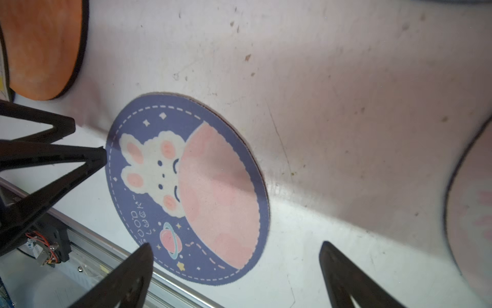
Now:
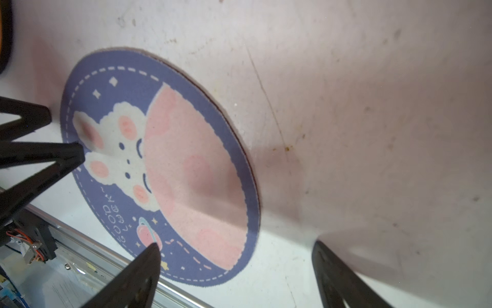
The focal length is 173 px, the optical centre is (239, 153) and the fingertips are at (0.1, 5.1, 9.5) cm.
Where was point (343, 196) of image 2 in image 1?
[332, 210]
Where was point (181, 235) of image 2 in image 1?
[201, 239]
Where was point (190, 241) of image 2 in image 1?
[209, 243]
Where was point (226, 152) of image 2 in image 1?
[247, 173]
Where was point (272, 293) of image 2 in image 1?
[275, 290]
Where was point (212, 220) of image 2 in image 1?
[230, 225]
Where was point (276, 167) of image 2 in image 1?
[284, 186]
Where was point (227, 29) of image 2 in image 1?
[255, 92]
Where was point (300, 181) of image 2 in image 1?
[301, 197]
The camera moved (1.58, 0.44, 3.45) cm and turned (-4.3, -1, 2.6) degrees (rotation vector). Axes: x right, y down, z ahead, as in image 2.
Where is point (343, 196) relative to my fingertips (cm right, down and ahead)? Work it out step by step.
In image 1: (332, 210)
Lens distortion: small
Corrected for the turn = (332, 210) rotated by (4.3, 1, -2.6) degrees = (336, 192)
Disparity in x = 336 − 343 = -7 px, too small to triangulate
Depth ≈ 8.2 cm
Right of the camera ≈ 5.0 cm
Down from the camera ≈ 1.9 cm
From the fingertips = (right, down, depth) − fingertips = (5.0, 1.9, 8.2) − (0.1, 5.1, 9.5) = (4.9, -3.2, -1.3) cm
Is that point where the fingertips would close? no
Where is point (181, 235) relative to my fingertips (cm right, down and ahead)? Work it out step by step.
In image 1: (201, 239)
Lens distortion: small
Corrected for the turn = (201, 239) rotated by (4.3, 1, -2.6) degrees = (209, 225)
Disparity in x = 209 − 181 = 28 px
Pixels from centre = 209 − 239 = -30 px
Depth = (focal length × move right − pixels from centre × move ahead) / disparity = (173 × 1.58 − (-30) × 3.45) / 28 = (273.34 − (-103.5)) / 28 = 376.84 / 28 = 13.5 cm
Right of the camera ≈ -4.5 cm
Down from the camera ≈ 6.0 cm
From the fingertips = (right, down, depth) − fingertips = (-4.5, 6.0, 13.5) − (0.1, 5.1, 9.5) = (-4.6, 0.9, 4.0) cm
Is that point where the fingertips would close? no
